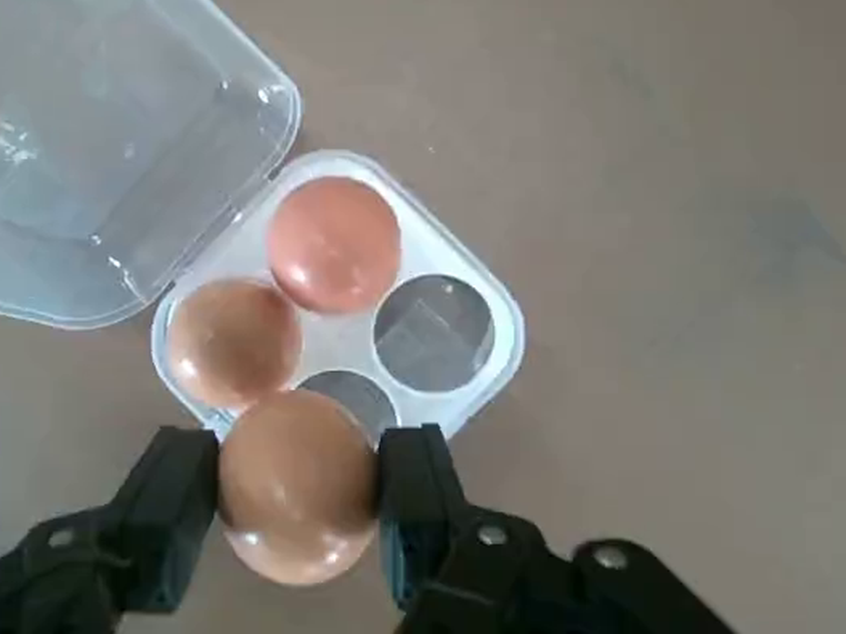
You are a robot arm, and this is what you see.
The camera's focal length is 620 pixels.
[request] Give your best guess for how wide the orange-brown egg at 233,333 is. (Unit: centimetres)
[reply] 4.3 cm
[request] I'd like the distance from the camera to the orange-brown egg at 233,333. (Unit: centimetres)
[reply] 18.6 cm
